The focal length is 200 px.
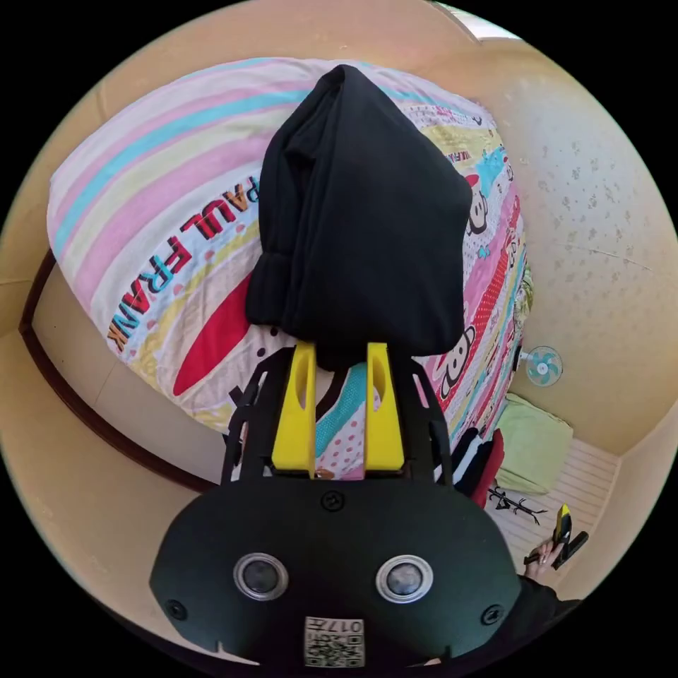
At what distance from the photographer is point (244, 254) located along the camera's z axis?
9.9cm

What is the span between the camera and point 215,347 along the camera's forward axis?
0.347 ft

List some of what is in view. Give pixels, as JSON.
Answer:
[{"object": "striped cartoon-print sheet", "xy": [141, 212]}, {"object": "striped bedsheet", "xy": [141, 234]}, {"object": "folded black long pants", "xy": [360, 212]}]

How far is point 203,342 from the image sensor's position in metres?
0.10
